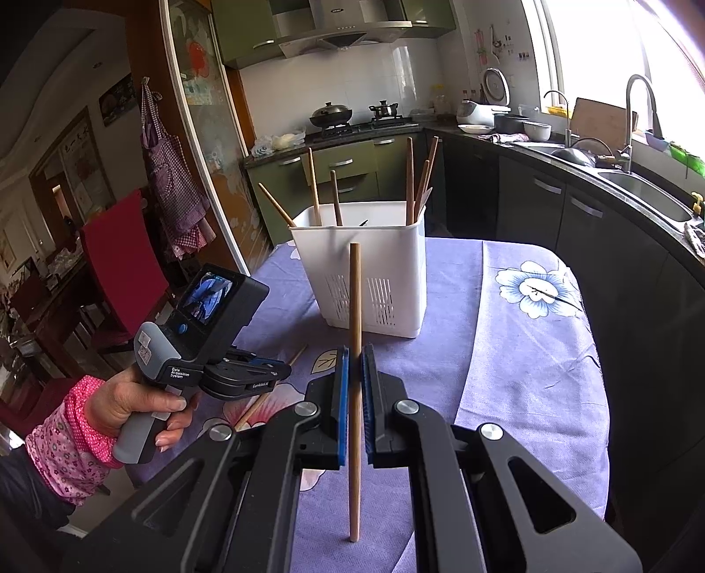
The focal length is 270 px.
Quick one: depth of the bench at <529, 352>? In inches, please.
Around 10.6 in.

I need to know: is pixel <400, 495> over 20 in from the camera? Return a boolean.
false

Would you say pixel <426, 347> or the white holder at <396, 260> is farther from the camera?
Pixel <426, 347> is deeper.

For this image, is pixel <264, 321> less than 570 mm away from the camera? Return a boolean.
true

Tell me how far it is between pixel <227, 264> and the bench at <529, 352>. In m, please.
1.520 m or so.

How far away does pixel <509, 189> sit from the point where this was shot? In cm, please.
Pixel <509, 189> sits about 91.1 cm away.

